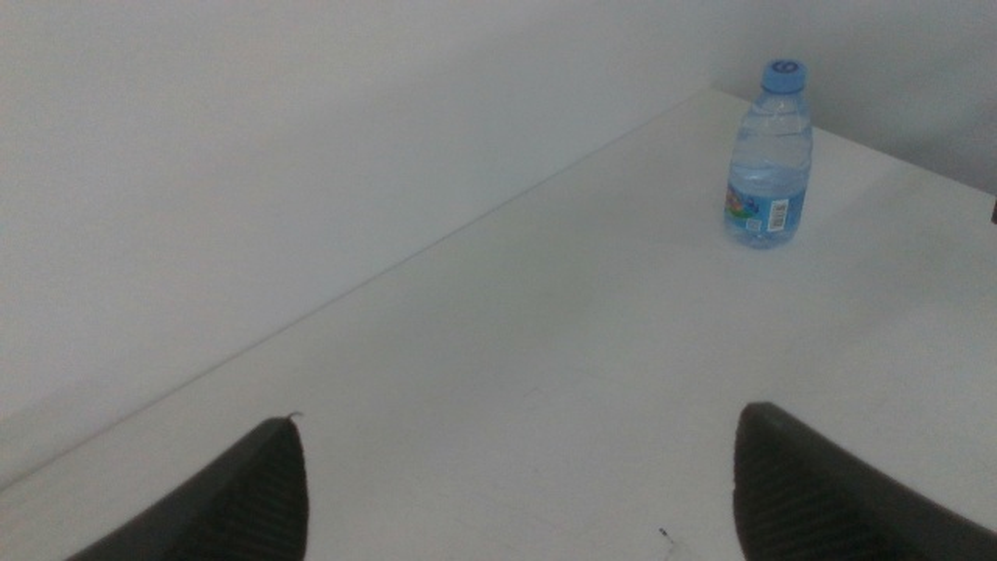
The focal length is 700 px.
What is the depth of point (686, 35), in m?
0.760
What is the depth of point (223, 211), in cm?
54.1
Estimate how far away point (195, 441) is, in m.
0.558
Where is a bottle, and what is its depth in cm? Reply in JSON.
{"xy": [770, 161], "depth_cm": 56.3}
